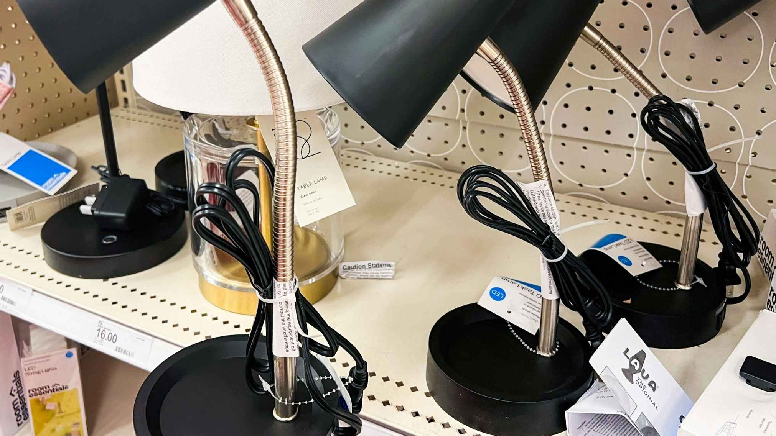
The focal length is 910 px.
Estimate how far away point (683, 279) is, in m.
0.806
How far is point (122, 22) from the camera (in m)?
0.492
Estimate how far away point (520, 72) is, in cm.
64.9
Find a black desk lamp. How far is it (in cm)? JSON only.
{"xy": [393, 102], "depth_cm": 53.5}
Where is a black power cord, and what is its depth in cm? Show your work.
Position in the image: (261, 272)
Endpoints: (213, 182), (349, 435)
Apparent size = √((349 − 213)² + (435 − 182)²) = 287 px
True size ≈ 20.5 cm
Depth = focal length × true size / apparent size = 910 × 20.5 / 287 = 65.0 cm
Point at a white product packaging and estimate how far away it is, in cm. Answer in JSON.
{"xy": [630, 410], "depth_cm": 64.0}
